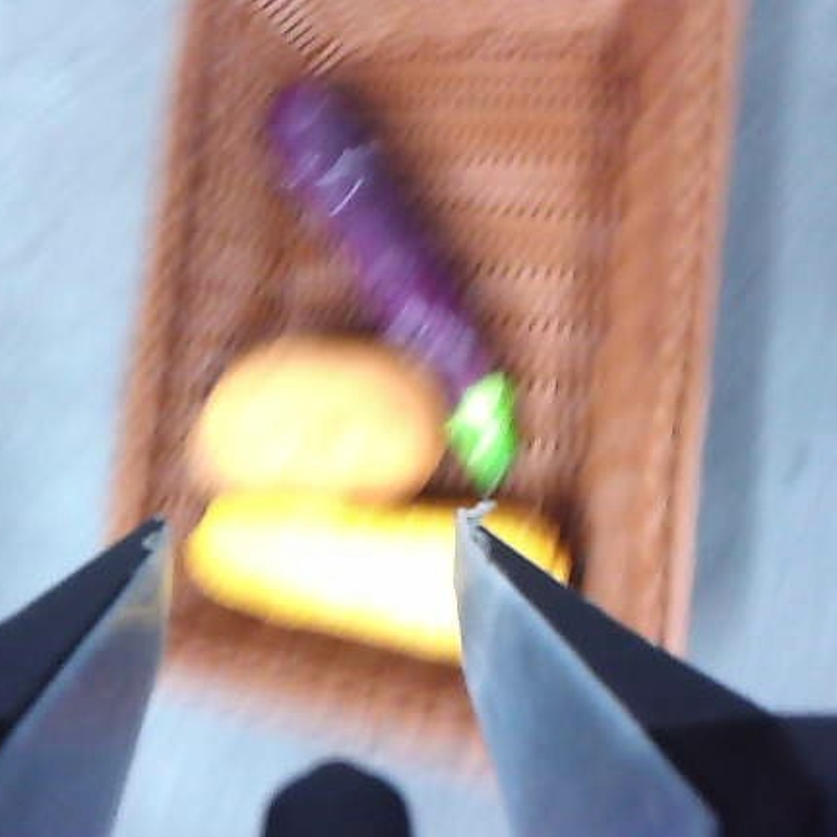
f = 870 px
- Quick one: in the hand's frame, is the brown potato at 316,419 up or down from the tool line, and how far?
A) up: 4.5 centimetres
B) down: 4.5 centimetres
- B) down: 4.5 centimetres
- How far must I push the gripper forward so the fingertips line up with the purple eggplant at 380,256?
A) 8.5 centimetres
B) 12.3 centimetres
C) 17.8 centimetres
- C) 17.8 centimetres
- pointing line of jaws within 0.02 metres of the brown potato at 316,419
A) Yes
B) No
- B) No
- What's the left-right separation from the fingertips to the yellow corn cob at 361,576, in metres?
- Right: 0.012 metres
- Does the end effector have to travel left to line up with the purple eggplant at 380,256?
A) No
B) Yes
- A) No
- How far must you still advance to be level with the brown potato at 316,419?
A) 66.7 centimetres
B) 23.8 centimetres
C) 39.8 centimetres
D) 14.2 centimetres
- D) 14.2 centimetres
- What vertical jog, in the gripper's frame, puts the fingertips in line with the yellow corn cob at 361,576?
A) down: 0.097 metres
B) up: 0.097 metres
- A) down: 0.097 metres
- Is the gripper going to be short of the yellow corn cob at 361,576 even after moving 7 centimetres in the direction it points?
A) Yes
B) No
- A) Yes
